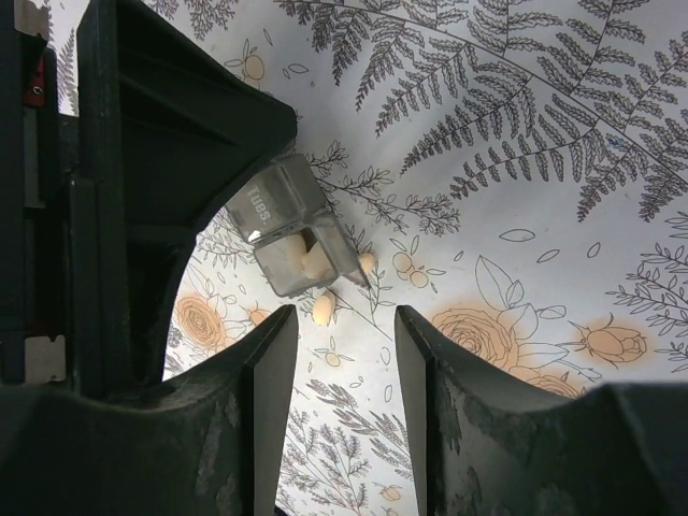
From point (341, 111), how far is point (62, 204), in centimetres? 11.0 centimetres.
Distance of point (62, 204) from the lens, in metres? 0.093 metres.
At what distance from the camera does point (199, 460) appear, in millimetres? 58 millimetres.
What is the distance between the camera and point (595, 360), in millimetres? 166 millimetres.
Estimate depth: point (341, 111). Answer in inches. 6.7 inches.
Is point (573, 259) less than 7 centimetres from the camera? No.
